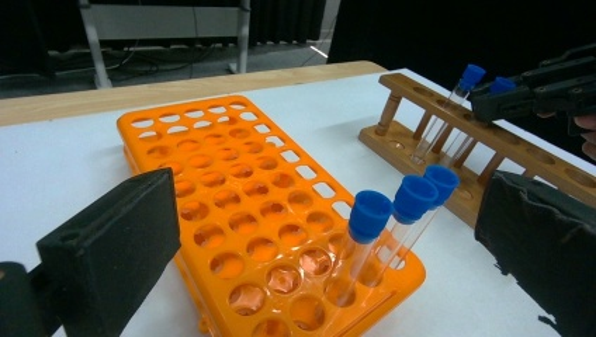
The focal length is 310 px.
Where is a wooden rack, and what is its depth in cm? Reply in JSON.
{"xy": [388, 136], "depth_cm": 37.4}
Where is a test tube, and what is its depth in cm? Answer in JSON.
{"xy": [373, 208], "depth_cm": 12.8}
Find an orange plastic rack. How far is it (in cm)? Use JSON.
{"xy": [263, 204], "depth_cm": 20.8}
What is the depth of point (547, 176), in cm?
23.6
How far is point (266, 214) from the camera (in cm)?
20.9
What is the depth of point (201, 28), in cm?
163.8
